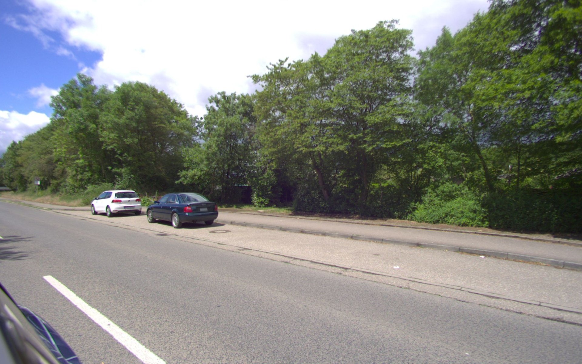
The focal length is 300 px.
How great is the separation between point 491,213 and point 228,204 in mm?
22518

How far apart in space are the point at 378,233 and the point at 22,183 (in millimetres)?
63510

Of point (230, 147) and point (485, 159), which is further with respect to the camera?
point (230, 147)

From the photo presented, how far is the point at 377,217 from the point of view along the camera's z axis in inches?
748

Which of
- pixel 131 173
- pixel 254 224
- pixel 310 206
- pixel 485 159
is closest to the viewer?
pixel 254 224

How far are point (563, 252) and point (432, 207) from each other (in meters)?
9.94

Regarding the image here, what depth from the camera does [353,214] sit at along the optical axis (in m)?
20.2

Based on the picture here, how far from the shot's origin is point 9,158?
50.4 metres

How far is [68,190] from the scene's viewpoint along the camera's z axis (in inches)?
1267

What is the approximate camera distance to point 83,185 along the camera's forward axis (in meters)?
29.7

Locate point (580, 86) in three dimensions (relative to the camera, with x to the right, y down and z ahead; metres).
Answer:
(9.80, -3.05, 10.10)

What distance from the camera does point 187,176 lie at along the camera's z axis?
92.2ft

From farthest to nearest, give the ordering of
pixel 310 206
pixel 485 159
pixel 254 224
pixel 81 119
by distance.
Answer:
pixel 81 119, pixel 310 206, pixel 485 159, pixel 254 224

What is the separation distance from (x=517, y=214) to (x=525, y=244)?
25.6 ft

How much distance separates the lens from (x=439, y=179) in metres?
17.0

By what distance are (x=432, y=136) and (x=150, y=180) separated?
81.1 feet

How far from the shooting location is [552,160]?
1480cm

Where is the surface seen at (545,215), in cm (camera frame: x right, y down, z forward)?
(1132, 145, 1319)

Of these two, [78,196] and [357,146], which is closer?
[357,146]

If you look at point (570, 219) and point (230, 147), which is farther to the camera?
point (230, 147)

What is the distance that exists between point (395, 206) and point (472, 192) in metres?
4.14

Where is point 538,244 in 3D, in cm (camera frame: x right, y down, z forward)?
(647, 157, 777)

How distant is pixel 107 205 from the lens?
669 inches
